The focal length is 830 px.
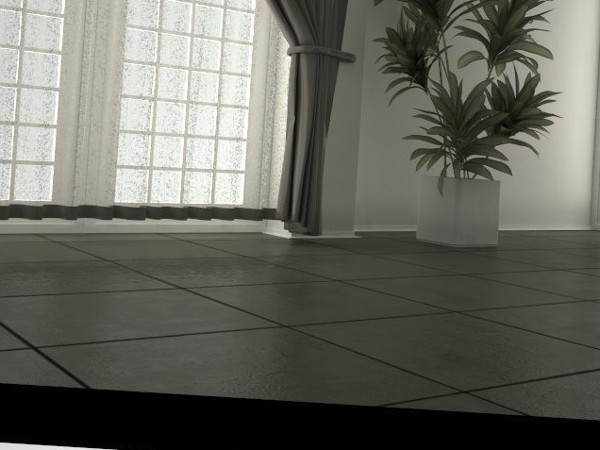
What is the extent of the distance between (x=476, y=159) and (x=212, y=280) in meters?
2.03

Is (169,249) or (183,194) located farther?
(183,194)

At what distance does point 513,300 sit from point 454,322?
499 mm

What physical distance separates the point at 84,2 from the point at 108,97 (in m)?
0.42

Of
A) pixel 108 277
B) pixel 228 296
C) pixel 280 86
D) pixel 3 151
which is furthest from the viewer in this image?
pixel 280 86

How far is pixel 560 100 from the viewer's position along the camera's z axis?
5826 millimetres

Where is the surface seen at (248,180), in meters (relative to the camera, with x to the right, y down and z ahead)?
(-0.25, -0.22, 4.05)

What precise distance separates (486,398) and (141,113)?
2486mm

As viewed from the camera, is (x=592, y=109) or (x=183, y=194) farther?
(x=592, y=109)

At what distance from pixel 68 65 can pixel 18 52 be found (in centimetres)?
26

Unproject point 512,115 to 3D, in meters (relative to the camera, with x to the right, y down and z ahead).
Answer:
(1.14, -0.58, 4.38)

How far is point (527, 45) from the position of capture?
179 inches

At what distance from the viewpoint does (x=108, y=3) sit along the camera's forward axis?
361 cm

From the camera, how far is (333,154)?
14.4 ft

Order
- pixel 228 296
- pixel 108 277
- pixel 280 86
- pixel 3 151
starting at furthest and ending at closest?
pixel 280 86 → pixel 3 151 → pixel 108 277 → pixel 228 296

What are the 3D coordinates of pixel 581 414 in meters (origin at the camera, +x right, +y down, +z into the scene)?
(0.50, 0.33, 1.49)

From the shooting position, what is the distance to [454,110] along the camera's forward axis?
4249 mm

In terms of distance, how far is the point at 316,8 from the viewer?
392 centimetres

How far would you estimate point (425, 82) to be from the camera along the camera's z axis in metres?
4.43

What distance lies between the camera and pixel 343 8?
410cm

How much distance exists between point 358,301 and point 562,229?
12.4ft

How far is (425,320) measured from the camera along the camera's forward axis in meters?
2.28

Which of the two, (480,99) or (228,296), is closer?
(228,296)
